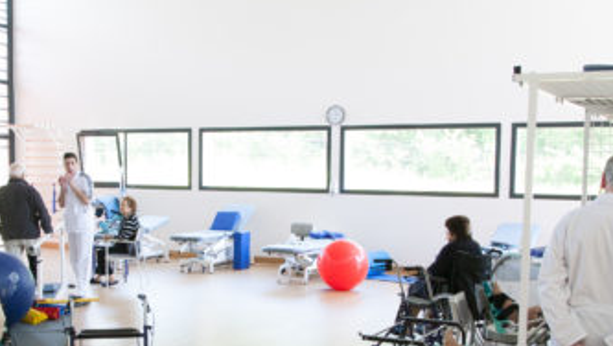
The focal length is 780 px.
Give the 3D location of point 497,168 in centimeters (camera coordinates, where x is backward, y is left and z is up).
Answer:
(-1051, -250, 4)

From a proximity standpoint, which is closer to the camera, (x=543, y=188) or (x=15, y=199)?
(x=15, y=199)

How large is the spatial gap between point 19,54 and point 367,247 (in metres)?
7.74

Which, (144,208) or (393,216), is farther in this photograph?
(144,208)

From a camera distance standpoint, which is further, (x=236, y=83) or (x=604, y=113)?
(x=236, y=83)

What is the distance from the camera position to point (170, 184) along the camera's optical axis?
13231 millimetres

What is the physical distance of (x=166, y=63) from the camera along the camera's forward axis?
12974 millimetres

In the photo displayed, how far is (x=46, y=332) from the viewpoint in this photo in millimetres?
4542

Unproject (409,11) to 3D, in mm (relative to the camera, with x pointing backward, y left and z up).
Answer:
(-11065, -1387, 2177)

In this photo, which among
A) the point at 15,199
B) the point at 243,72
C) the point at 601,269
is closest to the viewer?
the point at 601,269

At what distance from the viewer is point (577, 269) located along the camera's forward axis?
3051 millimetres

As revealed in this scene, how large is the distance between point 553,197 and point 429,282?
5200 mm

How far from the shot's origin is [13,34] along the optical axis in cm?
1455

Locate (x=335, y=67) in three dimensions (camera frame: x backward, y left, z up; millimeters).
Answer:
(-11625, -410, 1522)

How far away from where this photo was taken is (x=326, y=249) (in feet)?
30.5

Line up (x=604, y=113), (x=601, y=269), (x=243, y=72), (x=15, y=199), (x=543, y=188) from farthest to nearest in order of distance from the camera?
(x=243, y=72) → (x=543, y=188) → (x=15, y=199) → (x=604, y=113) → (x=601, y=269)

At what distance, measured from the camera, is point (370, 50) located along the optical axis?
1136cm

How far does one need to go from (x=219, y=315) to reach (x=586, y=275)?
5.20 meters

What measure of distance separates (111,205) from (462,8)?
5.85 metres

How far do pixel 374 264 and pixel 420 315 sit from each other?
13.9 ft

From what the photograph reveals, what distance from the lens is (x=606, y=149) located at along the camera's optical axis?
363 inches

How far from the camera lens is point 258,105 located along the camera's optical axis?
12.2 meters

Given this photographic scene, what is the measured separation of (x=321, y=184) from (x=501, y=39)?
327 cm
